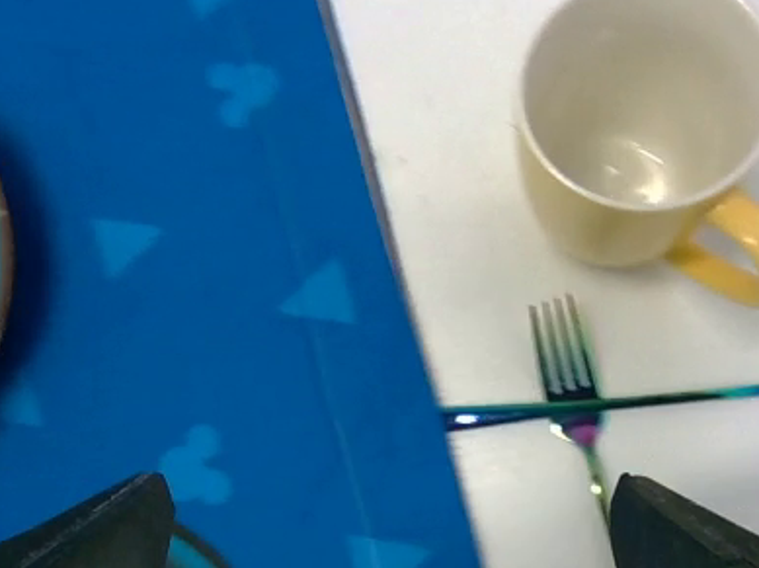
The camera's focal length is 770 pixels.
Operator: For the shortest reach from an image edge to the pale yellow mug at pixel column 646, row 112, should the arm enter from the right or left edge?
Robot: right
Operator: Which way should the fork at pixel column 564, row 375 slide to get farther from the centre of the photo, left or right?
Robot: right
